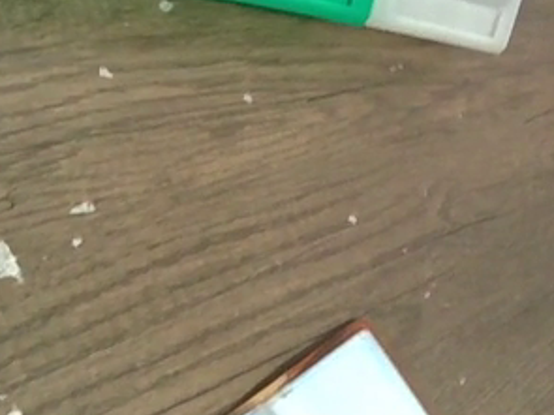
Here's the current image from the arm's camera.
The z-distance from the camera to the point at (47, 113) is 0.340 metres.
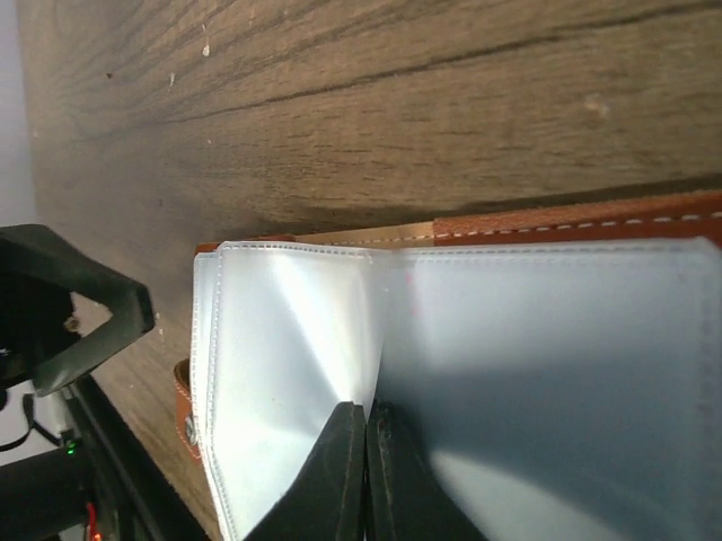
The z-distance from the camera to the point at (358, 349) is 0.092 metres.
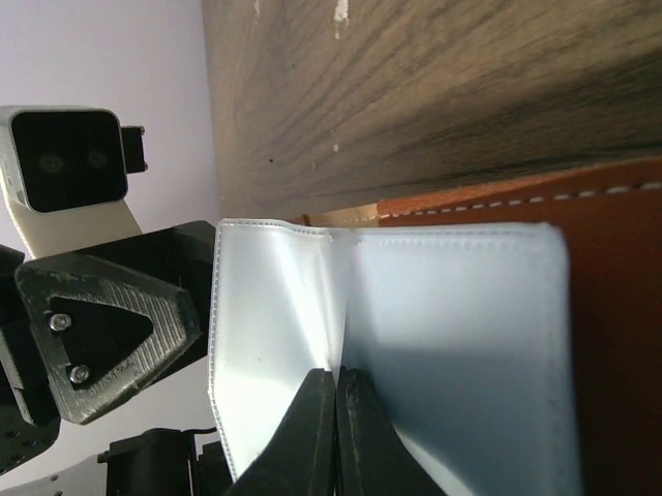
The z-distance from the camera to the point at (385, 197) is 0.152 metres.
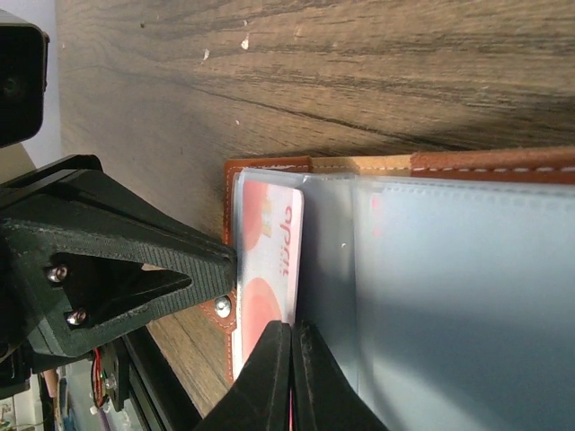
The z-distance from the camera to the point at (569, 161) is 0.062 metres.
